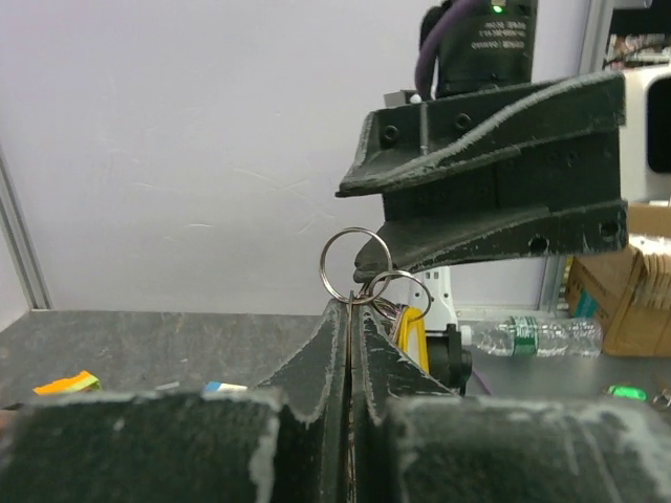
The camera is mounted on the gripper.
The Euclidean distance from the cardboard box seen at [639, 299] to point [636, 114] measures 23 inches.
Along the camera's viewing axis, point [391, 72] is 28 inches out.
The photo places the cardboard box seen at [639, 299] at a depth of 25 inches.
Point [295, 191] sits 32 inches from the camera.
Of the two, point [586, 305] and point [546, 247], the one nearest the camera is point [546, 247].
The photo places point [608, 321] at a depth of 27 inches.
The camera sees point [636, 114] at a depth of 7 inches.
